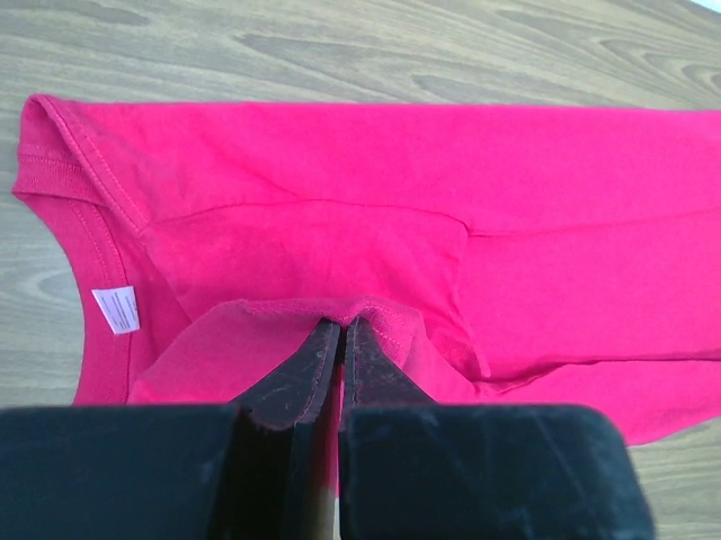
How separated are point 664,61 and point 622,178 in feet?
0.393

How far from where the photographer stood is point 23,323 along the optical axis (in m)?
0.243

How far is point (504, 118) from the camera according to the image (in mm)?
326

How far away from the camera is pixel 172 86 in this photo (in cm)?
26.7

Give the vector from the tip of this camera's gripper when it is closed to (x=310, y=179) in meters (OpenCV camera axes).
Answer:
(-0.029, -0.079, 0.135)

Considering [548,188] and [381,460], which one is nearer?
[381,460]

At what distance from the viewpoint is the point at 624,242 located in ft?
1.190

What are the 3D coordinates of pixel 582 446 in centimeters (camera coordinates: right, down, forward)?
(1.6, 1.3, 3.2)

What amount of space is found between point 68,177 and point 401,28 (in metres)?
0.235

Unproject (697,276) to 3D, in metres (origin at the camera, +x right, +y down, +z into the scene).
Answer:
(0.296, 0.000, 0.386)

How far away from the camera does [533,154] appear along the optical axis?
33.4cm

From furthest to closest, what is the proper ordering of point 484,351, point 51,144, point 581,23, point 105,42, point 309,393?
point 581,23 > point 484,351 > point 105,42 > point 51,144 > point 309,393

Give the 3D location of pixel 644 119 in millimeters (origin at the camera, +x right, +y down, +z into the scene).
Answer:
(235, -131, 364)

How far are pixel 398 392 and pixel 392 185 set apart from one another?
0.234m

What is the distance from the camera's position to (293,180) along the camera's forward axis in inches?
11.06

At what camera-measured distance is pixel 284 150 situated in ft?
0.916

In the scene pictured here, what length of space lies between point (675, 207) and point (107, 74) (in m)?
0.440

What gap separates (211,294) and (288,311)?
0.425ft

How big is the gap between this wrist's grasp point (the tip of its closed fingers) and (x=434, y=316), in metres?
0.166

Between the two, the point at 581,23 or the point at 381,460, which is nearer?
the point at 381,460

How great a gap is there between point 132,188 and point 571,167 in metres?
0.310

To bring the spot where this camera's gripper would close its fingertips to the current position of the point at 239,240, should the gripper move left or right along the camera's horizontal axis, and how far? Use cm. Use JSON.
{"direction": "left", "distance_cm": 7.1}

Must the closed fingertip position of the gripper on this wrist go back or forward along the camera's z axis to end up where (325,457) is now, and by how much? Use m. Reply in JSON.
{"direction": "back", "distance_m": 0.061}

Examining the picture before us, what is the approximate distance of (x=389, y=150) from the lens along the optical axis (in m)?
0.300

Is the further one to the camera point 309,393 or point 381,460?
point 309,393

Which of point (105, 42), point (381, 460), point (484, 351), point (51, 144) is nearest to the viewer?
point (381, 460)

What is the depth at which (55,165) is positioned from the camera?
23.5cm
